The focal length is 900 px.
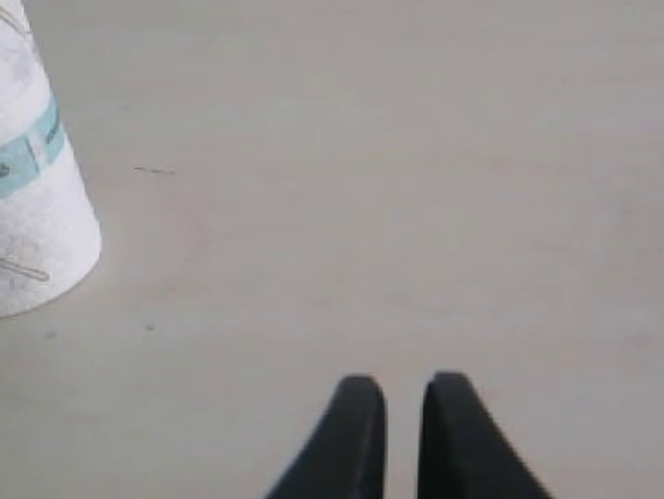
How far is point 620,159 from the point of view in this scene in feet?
1.48

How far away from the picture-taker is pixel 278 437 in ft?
1.10

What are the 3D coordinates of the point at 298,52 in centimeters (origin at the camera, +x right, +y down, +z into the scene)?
(-2.1, -12.6, 57.8)

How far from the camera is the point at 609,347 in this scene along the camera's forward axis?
0.35 metres

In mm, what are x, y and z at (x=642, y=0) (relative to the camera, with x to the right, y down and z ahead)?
(212, -170, 599)

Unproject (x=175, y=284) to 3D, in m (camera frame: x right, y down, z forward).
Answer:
(-0.068, 0.015, 0.407)

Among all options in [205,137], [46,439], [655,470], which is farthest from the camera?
[205,137]

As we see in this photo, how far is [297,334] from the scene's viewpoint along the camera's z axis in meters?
0.37

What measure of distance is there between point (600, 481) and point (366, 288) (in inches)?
5.15

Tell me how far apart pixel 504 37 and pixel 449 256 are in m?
0.23

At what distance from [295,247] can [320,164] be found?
69mm

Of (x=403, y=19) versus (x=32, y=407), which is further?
(x=403, y=19)

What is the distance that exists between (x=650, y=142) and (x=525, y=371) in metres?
0.18

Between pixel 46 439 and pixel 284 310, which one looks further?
pixel 284 310

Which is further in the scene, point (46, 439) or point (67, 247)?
point (67, 247)

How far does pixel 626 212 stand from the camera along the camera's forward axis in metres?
0.42

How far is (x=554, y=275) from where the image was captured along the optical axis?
0.39 metres

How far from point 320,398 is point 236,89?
256mm

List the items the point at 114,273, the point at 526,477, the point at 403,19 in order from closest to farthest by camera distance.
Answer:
1. the point at 526,477
2. the point at 114,273
3. the point at 403,19

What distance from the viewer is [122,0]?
2.181ft

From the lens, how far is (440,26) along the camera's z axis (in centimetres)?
59.2

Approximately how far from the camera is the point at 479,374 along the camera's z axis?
0.35 meters

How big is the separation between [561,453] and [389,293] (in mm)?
105
